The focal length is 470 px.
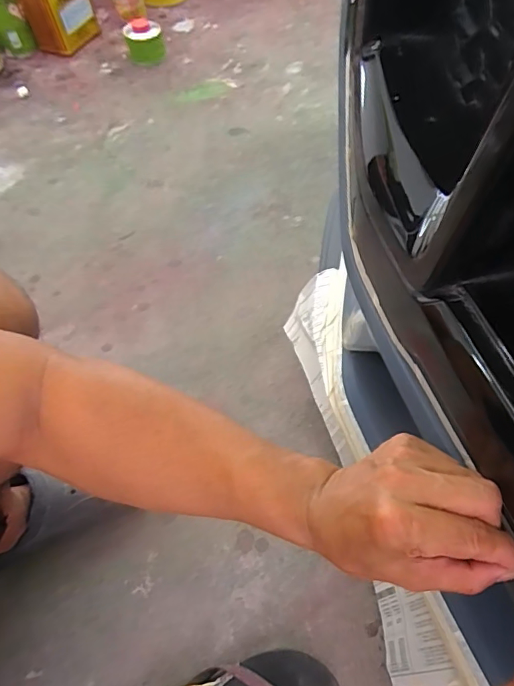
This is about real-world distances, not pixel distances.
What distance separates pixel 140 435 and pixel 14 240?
0.941 meters

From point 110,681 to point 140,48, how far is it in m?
1.497

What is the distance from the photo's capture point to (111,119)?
133.4cm

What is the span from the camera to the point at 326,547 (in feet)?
0.880

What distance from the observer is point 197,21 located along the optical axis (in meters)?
1.589

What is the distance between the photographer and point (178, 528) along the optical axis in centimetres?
66.6

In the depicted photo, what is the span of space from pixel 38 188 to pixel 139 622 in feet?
3.107

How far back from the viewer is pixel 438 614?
1.260 feet

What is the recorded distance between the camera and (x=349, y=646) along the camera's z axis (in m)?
0.536

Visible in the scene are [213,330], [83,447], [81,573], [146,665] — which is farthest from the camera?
[213,330]

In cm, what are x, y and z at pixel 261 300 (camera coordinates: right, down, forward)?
(1.7, -6.9, 94.5)

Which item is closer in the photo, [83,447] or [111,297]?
[83,447]

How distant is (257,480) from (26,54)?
1.576 m

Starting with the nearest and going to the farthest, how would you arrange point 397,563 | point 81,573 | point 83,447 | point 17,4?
point 397,563 < point 83,447 < point 81,573 < point 17,4

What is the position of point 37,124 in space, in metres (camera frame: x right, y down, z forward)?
(-0.505, -0.493, 1.360)

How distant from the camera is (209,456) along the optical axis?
30.6cm

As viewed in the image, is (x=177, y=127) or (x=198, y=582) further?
(x=177, y=127)

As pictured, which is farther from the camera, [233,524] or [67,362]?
[233,524]

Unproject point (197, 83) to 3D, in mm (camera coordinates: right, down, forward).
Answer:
(-134, -646, 1431)

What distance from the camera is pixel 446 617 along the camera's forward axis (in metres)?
0.378

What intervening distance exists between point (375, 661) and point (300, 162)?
1030mm

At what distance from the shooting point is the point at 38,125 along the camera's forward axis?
1.359m

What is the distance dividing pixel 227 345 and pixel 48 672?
55.2 cm
